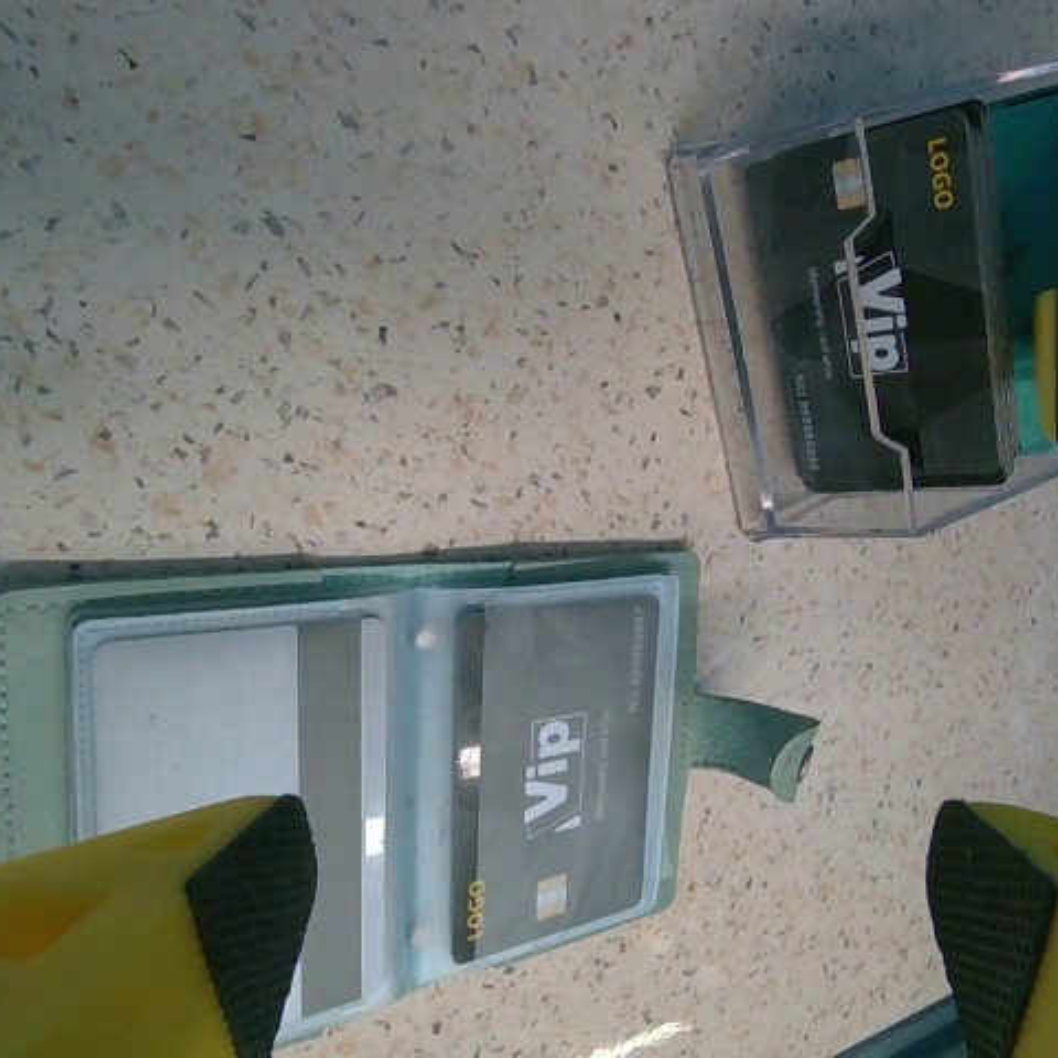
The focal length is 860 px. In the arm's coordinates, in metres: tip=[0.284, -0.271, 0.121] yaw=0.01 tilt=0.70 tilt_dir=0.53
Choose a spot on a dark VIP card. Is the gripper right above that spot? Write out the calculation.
Dark VIP card: pixel (560, 772)
Where the gripper would land: (333, 637)
Error right in the picture ≈ 0.053 m
Error up in the picture ≈ -0.042 m
Picture right, in the arm's axes = (cos(yaw), sin(yaw)) = (cos(0.01), sin(0.01)) = (1.000, 0.010)
Picture up, in the arm's axes = (-sin(yaw), cos(yaw)) = (-0.010, 1.000)
Move = error right * picture right + error up * picture up = 0.053 * (1.000, 0.010) + (-0.042) * (-0.010, 1.000) = (0.053, -0.041) m
Target = tip + move = (0.284, -0.271) + (0.053, -0.041) = (0.337, -0.312) m
Length of the move = sqrt(0.053^2 + (-0.041)^2) = 0.067 m
Lined up (within 0.02 m)? 0.067 >= 0.02, so no
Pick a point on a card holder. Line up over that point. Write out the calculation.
Card holder: pixel (36, 664)
Where the gripper would land: (333, 637)
Error right in the picture ≈ -0.051 m
Error up in the picture ≈ 0.002 m
Picture right, in the arm's axes = (cos(yaw), sin(yaw)) = (cos(0.01), sin(0.01)) = (1.000, 0.010)
Picture up, in the arm's axes = (-sin(yaw), cos(yaw)) = (-0.010, 1.000)
Move = error right * picture right + error up * picture up = -0.051 * (1.000, 0.010) + 0.002 * (-0.010, 1.000) = (-0.051, 0.001) m
Target = tip + move = (0.284, -0.271) + (-0.051, 0.001) = (0.233, -0.270) m
Length of the move = sqrt((-0.051)^2 + 0.001^2) = 0.051 m
Lined up already (within 0.02 m)? 0.051 >= 0.02, so no
